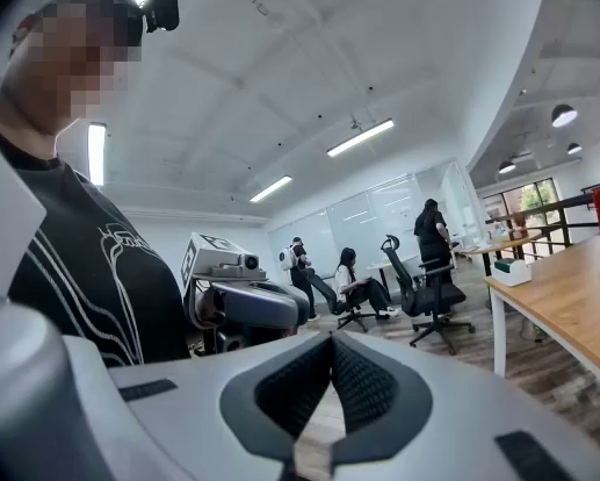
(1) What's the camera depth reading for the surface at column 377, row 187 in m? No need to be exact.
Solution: 3.6 m
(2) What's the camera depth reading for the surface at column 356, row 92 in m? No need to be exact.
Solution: 2.5 m
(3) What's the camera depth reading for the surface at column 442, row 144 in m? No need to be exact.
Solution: 2.6 m
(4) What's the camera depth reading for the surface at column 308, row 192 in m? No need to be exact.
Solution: 4.7 m
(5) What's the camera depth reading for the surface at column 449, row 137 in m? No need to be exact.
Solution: 2.5 m
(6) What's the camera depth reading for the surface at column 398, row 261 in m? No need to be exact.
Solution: 1.4 m
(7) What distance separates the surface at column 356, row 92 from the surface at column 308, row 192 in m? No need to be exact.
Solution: 2.7 m
